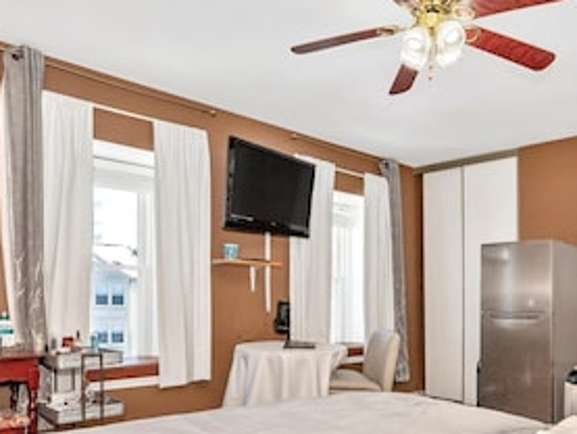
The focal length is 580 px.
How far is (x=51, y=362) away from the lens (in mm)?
3249

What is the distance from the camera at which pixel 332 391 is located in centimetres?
398

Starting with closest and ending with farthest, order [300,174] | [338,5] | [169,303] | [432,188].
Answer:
[338,5]
[169,303]
[300,174]
[432,188]

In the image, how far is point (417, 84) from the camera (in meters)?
3.81

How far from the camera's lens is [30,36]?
3.45 m

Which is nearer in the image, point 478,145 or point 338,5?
point 338,5

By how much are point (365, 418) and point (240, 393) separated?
7.30 feet

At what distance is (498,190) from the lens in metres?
5.21

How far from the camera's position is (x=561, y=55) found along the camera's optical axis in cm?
321

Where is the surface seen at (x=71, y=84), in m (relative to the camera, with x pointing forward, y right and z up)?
(3.80, -1.22, 0.74)

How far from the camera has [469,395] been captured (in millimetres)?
5131

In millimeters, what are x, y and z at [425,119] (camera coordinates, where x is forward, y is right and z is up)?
(4473, 1080, 721)

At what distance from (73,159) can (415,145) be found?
2.79 m

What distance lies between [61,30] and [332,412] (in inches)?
96.1

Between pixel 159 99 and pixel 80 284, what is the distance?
134 centimetres

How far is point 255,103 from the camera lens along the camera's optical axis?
4290 millimetres

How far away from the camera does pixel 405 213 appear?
5.85 metres

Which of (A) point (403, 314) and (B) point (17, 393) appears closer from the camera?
(B) point (17, 393)

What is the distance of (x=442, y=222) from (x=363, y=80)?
7.76 feet

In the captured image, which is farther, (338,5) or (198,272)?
(198,272)

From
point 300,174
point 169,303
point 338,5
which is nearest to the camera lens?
point 338,5

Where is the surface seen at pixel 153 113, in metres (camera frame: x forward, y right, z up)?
(4.14, -0.84, 0.64)

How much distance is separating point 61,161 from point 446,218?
3493mm
